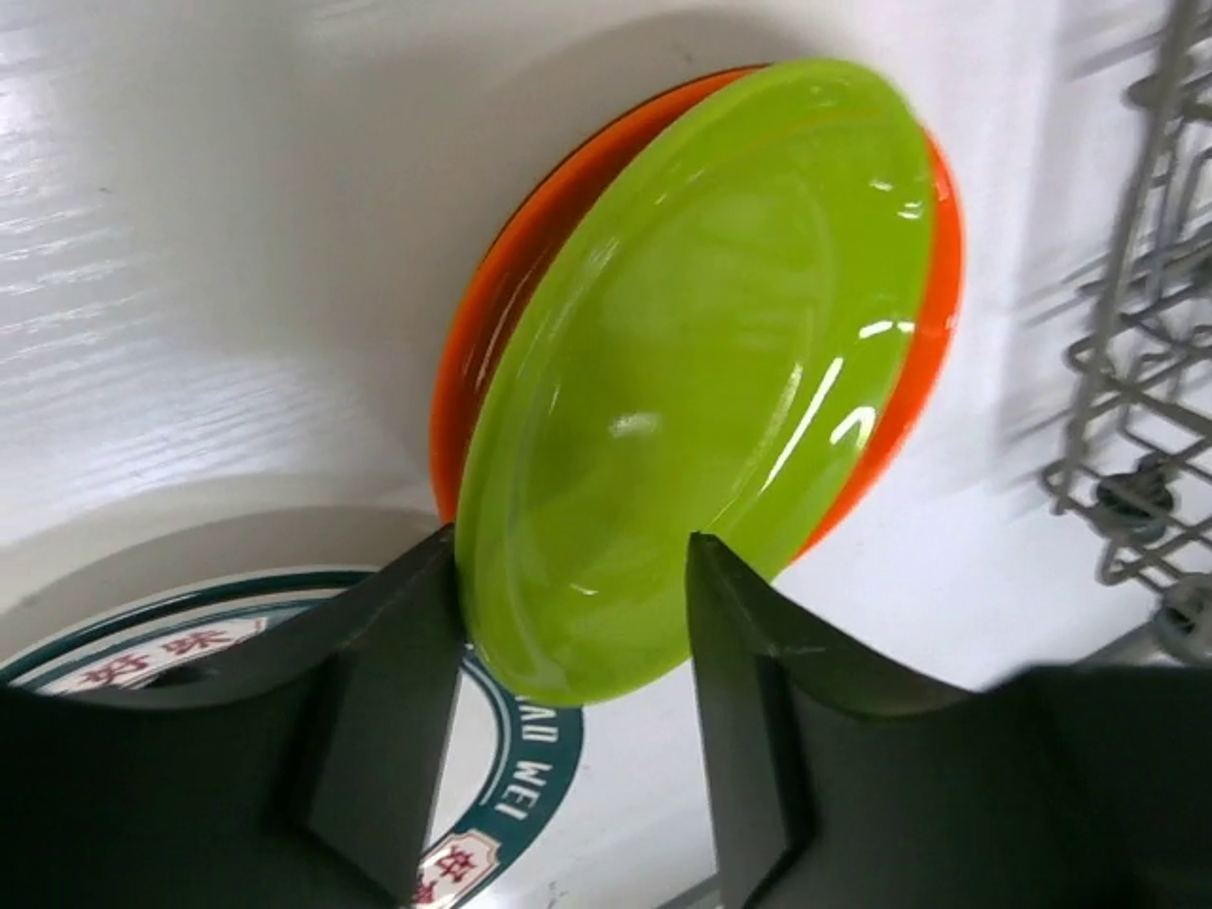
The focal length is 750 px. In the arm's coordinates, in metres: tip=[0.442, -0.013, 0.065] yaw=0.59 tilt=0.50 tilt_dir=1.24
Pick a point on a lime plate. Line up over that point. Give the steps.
Lime plate: pixel (701, 368)
Spot straight below the gripper: (542, 491)
Offset right in the image ≈ 0.047 m
Offset up in the image ≈ 0.014 m
Image right, in the arm's axes = (cos(yaw), sin(yaw)) = (cos(0.59), sin(0.59)) = (0.831, 0.556)
Image up, in the arm's axes = (-sin(yaw), cos(yaw)) = (-0.556, 0.831)
Move = offset right * image right + offset up * image up = 0.047 * (0.831, 0.556) + 0.014 * (-0.556, 0.831) = (0.031, 0.038) m
Target = tip + move = (0.442, -0.013) + (0.031, 0.038) = (0.473, 0.025) m
Distance to move = sqrt(0.031^2 + 0.038^2) = 0.049 m
Lined up before moving (within 0.02 m)? 0.049 >= 0.02, so no
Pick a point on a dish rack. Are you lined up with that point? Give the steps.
Dish rack: pixel (1163, 383)
Spot straight below the gripper: (542, 491)
Offset right in the image ≈ 0.293 m
Offset up in the image ≈ -0.050 m (measured parallel to the ground, though from here the point appears above the landing spot)
Image right, in the arm's axes = (cos(yaw), sin(yaw)) = (cos(0.59), sin(0.59)) = (0.831, 0.556)
Image up, in the arm's axes = (-sin(yaw), cos(yaw)) = (-0.556, 0.831)
Move = offset right * image right + offset up * image up = 0.293 * (0.831, 0.556) + (-0.050) * (-0.556, 0.831) = (0.271, 0.121) m
Target = tip + move = (0.442, -0.013) + (0.271, 0.121) = (0.713, 0.108) m
Distance to move = sqrt(0.271^2 + 0.121^2) = 0.297 m
Lined up (within 0.02 m)? 0.297 >= 0.02, so no
